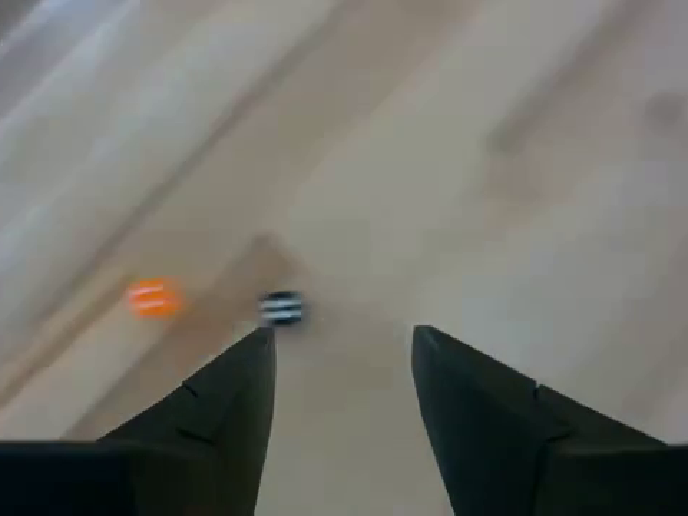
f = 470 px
To pick up the tiny orange die at <149, 298>, how wide is it across (centimeters)? Return JSON.
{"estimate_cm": 2}

What is the depth value of the tiny dark die at <283, 307> (centimeters)? Return JSON.
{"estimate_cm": 19}

The tiny orange die at <149, 298> is how far from the tiny dark die at <283, 307> (centimeters)? Return JSON.
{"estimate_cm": 6}

camera to the tiny orange die at <149, 298> distance pls
[centimeters] Return JSON.
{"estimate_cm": 20}

